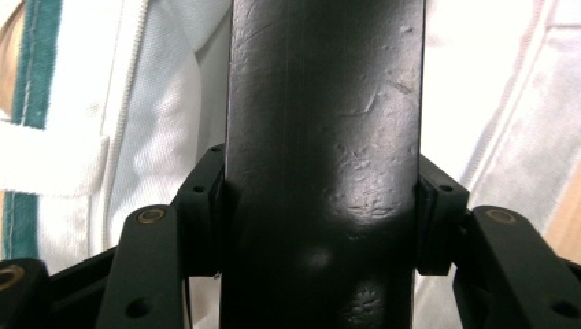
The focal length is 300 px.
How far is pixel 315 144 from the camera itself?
0.073m

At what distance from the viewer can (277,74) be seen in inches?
2.93

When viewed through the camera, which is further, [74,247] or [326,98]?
[74,247]

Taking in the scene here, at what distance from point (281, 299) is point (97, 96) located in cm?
9.8

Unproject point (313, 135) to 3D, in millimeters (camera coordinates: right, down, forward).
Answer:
(6, -7, 73)

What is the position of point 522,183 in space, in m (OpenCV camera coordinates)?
(0.099, 0.008, 0.124)

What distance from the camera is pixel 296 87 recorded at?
74 millimetres

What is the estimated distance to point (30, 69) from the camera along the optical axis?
0.326ft

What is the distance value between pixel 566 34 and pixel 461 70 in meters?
0.039

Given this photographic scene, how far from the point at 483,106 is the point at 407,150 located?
0.097 metres

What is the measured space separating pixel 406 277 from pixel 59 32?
132 mm

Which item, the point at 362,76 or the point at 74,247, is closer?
the point at 362,76

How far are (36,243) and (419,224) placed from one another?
13.2 cm

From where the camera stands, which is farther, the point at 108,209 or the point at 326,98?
the point at 108,209

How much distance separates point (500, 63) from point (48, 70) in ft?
0.615

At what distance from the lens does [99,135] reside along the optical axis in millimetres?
114

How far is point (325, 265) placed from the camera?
7.3 cm

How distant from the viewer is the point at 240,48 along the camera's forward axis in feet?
0.252

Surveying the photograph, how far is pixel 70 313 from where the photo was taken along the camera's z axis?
5.7 cm

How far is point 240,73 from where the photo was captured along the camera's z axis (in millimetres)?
76

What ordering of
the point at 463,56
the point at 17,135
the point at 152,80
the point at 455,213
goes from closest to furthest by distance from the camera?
the point at 455,213
the point at 17,135
the point at 152,80
the point at 463,56

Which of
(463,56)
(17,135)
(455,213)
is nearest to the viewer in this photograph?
(455,213)

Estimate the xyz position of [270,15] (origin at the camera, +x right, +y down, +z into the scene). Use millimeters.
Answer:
(-5, -38, 76)
